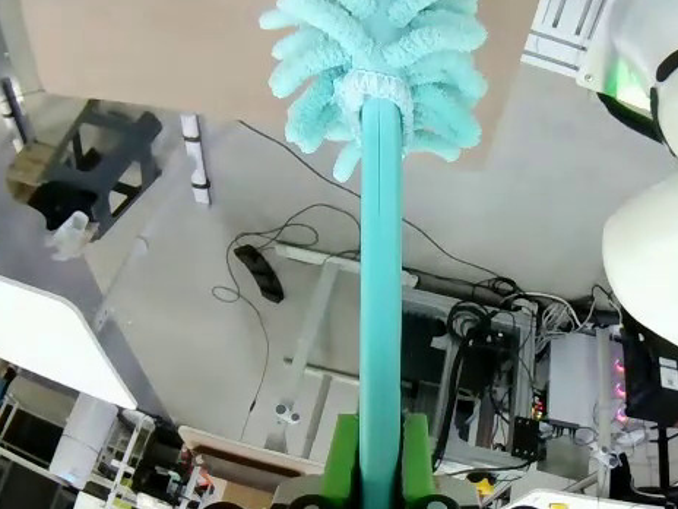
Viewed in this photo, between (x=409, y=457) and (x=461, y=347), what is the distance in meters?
1.78

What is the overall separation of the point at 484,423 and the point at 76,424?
3853mm

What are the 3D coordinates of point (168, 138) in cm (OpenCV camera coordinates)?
(-64.8, -44.6, 192.4)

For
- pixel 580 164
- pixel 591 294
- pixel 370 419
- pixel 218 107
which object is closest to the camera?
pixel 370 419

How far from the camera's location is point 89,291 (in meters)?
3.00

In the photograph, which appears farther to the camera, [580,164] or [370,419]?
[580,164]

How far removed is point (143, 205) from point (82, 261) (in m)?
0.76

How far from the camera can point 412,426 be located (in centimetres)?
13.3

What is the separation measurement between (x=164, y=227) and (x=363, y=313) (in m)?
2.35

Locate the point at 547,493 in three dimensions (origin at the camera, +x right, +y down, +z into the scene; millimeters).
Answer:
(663, 759, 1486)

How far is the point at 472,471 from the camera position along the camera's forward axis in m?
1.55

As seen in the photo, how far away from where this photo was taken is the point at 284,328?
8.832 ft

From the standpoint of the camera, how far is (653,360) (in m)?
1.52

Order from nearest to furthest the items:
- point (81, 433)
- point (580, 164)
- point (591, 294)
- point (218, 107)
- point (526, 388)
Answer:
point (218, 107) → point (580, 164) → point (526, 388) → point (591, 294) → point (81, 433)

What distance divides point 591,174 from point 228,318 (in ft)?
6.36

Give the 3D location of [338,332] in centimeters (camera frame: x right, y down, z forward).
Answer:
(-0.5, 37.8, 256.0)

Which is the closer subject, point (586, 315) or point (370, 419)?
point (370, 419)

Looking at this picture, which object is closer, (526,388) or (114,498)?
(526,388)

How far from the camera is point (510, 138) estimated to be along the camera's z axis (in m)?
1.52

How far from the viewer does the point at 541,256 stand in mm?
1832

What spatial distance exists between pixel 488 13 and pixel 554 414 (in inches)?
67.66

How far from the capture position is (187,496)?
14.334 feet

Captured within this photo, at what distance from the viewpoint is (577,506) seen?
4.875ft
